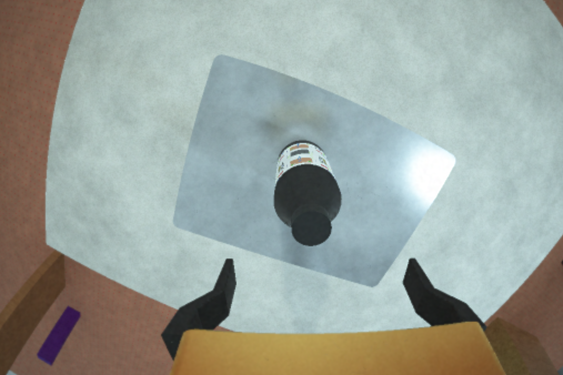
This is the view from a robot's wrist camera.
What's the straight-line gap from fingertip to the bottle seen at [305, 192]?
a) 297 millimetres
b) 154 millimetres
c) 80 millimetres
Answer: c)
What's the straight-line gap from fingertip to the point at [143, 10]?
a) 700 millimetres
b) 1419 millimetres
c) 345 millimetres
d) 170 millimetres
Answer: c)
What's the straight-line gap from fingertip to the point at [395, 17]?
a) 199 millimetres
b) 295 millimetres
c) 438 millimetres
d) 134 millimetres
Answer: b)
